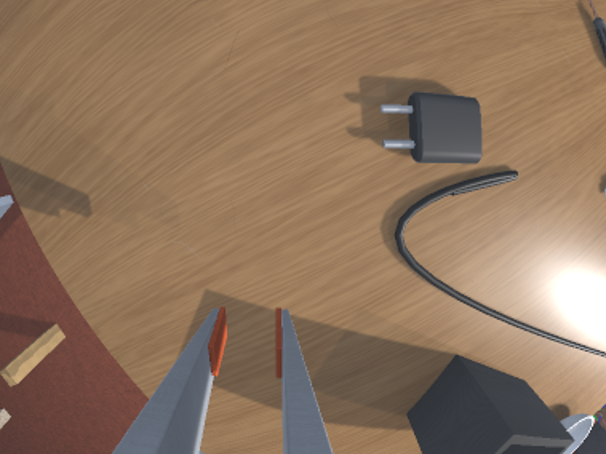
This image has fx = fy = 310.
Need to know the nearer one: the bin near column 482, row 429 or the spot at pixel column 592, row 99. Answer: The bin near column 482, row 429.
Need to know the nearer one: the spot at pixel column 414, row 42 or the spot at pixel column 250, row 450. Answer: The spot at pixel column 414, row 42.
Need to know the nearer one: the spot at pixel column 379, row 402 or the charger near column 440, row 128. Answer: The charger near column 440, row 128.
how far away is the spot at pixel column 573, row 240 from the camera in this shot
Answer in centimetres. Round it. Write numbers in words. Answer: Nineteen centimetres.
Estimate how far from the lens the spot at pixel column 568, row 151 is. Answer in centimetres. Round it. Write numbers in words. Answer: Seventeen centimetres.
